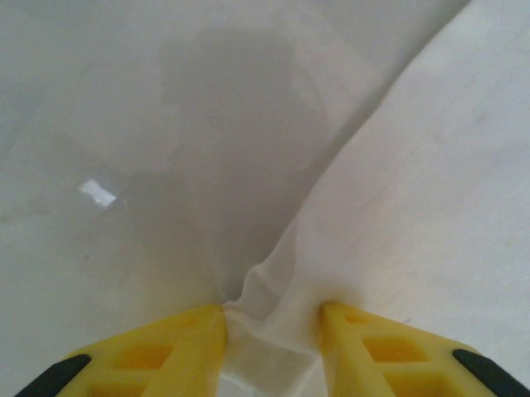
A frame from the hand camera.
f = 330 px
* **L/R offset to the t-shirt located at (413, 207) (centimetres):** 4 to the right
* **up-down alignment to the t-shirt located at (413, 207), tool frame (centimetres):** 3 up
